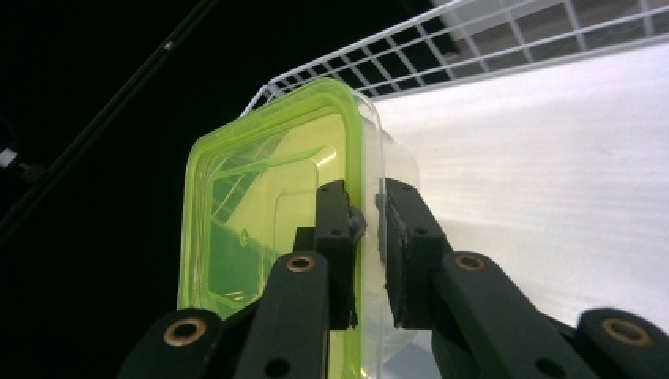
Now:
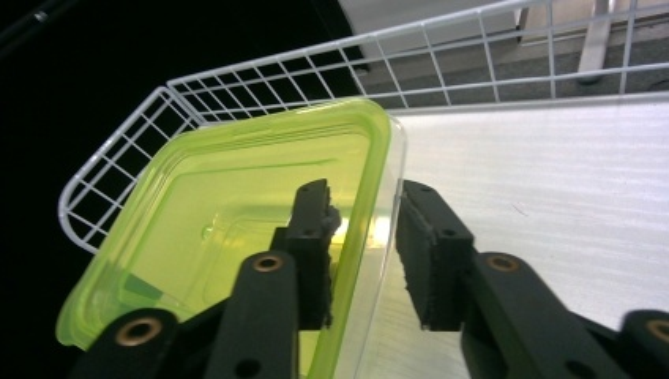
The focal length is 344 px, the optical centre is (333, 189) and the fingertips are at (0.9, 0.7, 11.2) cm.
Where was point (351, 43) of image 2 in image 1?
[427, 17]
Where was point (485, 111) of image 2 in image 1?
[570, 62]
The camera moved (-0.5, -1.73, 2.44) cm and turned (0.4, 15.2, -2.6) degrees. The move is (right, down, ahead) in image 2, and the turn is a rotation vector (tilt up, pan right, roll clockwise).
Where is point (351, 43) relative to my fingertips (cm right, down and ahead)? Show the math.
In image 1: (427, 17)
Lens distortion: small, but the parallax is too slight for a reliable depth
Depth by eye ≈ 18.8 cm
Right of the camera = (x - centre x) × depth / focal length = (351 - 333) × 18.8 / 344 = 1.0 cm
Down from the camera = (y - centre y) × depth / focal length = (43 - 189) × 18.8 / 344 = -8.0 cm
From the fingertips = (right, down, depth) - fingertips = (1.0, -8.0, 18.8) - (0.9, 0.7, 11.2) = (0.1, -8.7, 7.6) cm
Would the fingertips close on that exact spot? no
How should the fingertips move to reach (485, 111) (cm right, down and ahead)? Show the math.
In image 1: (570, 62)
Lens distortion: small
Corrected for the turn = (570, 62) rotated by (-0.4, -15.2, 2.6) degrees = (458, 88)
Disparity in x = 458 - 485 = -27 px
Pixels from centre = 458 - 333 = 125 px
Depth = (focal length × move right - pixels from centre × move ahead) / disparity = (344 × (-0.5) - 125 × 2.44) / (-27) = (-172 - 305) / (-27) = -477 / (-27) = 17.7 cm
Right of the camera = (x - centre x) × depth / focal length = (485 - 333) × 17.7 / 344 = 7.8 cm
Down from the camera = (y - centre y) × depth / focal length = (111 - 189) × 17.7 / 344 = -4.0 cm
From the fingertips = (right, down, depth) - fingertips = (7.8, -4.0, 17.7) - (0.9, 0.7, 11.2) = (6.9, -4.7, 6.5) cm
Would the fingertips close on that exact spot? no
